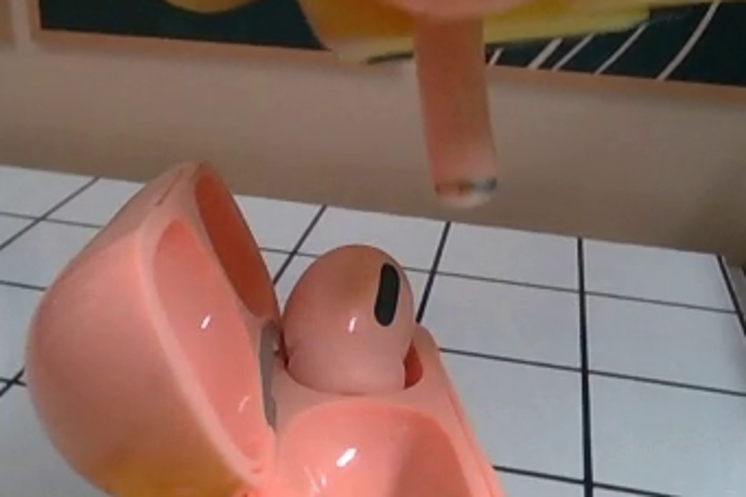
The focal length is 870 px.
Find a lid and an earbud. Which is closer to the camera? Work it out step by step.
Lid: pixel (154, 336), depth ≈ 6.0 cm
Earbud: pixel (348, 314), depth ≈ 9.3 cm
Comparison: 6.0 < 9.3
Closer: lid
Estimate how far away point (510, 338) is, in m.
0.52
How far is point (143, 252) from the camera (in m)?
0.07
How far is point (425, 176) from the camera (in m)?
0.74
